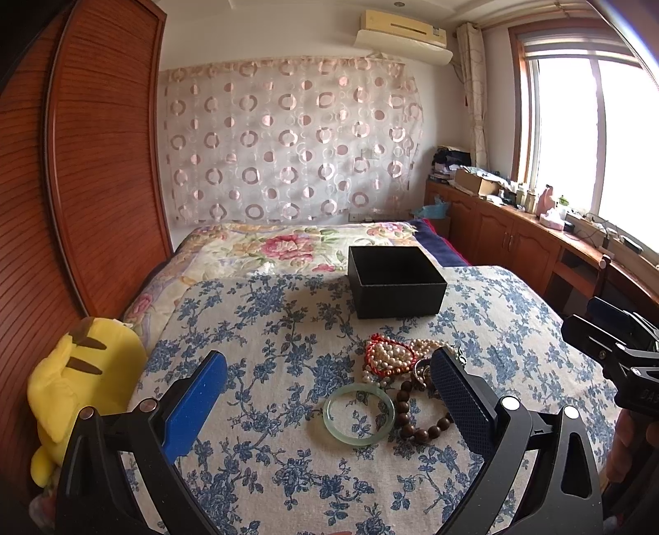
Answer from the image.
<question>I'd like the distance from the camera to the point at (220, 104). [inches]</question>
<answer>It's 61.8 inches away.</answer>
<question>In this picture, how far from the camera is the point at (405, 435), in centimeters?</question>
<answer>Around 19.7 centimeters.</answer>
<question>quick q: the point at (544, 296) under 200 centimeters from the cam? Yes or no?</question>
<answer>yes</answer>
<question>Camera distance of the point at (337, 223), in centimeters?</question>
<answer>Approximately 228.6 centimeters.</answer>
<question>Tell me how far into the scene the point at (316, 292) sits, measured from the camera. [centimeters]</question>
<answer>That's 41.2 centimeters.</answer>
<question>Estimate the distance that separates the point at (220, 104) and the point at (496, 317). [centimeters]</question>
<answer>About 226.0 centimeters.</answer>
